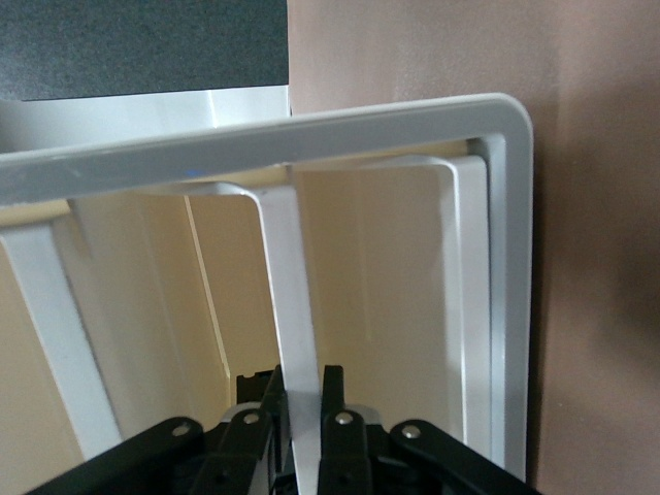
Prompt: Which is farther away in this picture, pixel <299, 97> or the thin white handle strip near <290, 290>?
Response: pixel <299, 97>

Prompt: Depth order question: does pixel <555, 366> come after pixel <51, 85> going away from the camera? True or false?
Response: false

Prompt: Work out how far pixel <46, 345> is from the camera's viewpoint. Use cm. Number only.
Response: 11.5

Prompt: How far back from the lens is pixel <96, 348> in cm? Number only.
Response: 12.1

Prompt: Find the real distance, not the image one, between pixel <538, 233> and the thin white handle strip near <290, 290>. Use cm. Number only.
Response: 9.4

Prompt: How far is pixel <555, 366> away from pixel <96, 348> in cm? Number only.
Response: 15.9

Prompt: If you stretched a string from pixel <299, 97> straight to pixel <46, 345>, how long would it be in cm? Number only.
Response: 44.8

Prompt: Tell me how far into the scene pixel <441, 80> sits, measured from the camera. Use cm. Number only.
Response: 19.2

